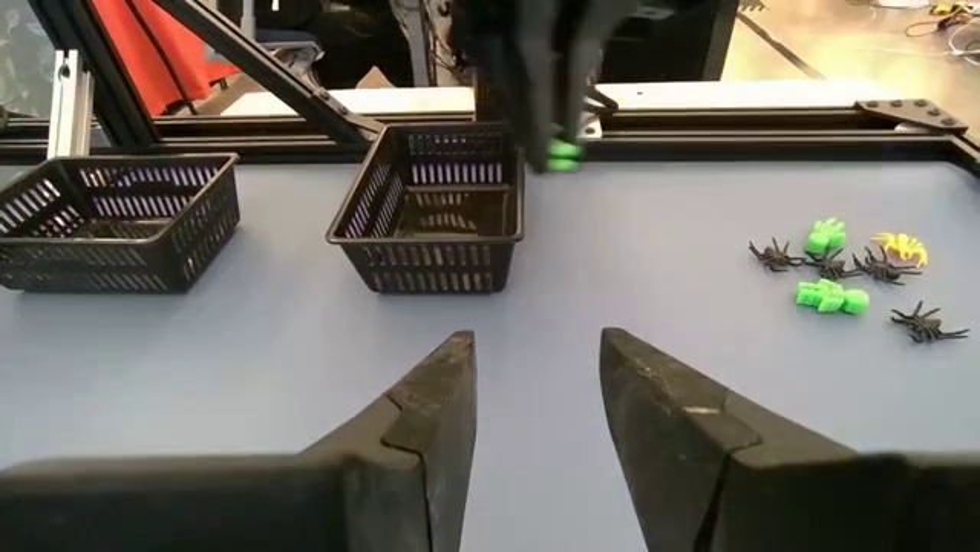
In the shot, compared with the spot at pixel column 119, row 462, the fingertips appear higher.
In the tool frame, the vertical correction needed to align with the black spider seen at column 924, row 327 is 66 millimeters down.
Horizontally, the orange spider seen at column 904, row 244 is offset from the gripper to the right.
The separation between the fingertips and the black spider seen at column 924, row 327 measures 280 millimeters.
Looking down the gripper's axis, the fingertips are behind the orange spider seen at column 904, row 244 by 213 millimeters.
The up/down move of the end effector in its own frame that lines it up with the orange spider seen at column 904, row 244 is 38 millimeters down.
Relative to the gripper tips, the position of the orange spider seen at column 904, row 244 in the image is higher.
